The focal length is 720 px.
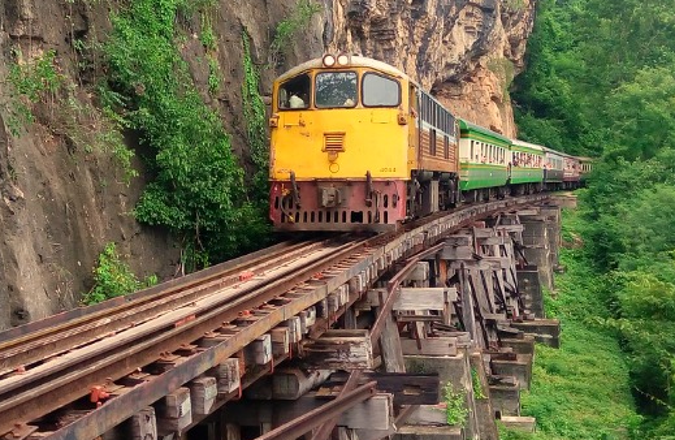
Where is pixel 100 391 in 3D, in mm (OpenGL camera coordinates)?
(-1099, -794, -3418)

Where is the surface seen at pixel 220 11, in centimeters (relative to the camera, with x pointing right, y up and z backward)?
(-222, 397, -1358)

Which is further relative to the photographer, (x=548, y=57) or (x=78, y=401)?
(x=548, y=57)

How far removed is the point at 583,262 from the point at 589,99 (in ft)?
48.8

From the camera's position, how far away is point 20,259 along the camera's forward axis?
25.1 feet

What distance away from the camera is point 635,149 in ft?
100

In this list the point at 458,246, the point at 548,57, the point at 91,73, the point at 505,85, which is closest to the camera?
the point at 91,73

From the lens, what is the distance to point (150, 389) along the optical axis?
11.1 feet

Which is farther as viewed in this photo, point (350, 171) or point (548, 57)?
point (548, 57)

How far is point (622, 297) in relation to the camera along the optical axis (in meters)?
17.6

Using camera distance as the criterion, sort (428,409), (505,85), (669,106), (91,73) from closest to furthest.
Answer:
(428,409) → (91,73) → (669,106) → (505,85)

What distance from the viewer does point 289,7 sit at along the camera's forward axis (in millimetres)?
16005

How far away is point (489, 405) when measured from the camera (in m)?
10.5

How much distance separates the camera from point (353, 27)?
20.9 meters

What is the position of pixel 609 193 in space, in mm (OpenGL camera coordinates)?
(11832, 1162, -30790)

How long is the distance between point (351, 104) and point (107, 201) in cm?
386

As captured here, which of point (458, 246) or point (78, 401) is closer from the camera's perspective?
point (78, 401)

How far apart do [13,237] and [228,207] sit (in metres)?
4.04

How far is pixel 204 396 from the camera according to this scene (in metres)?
3.81

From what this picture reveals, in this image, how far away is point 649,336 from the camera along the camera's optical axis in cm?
1521

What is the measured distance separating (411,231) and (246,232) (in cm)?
268

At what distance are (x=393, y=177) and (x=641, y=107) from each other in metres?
22.6

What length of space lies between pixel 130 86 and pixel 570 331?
1308 centimetres
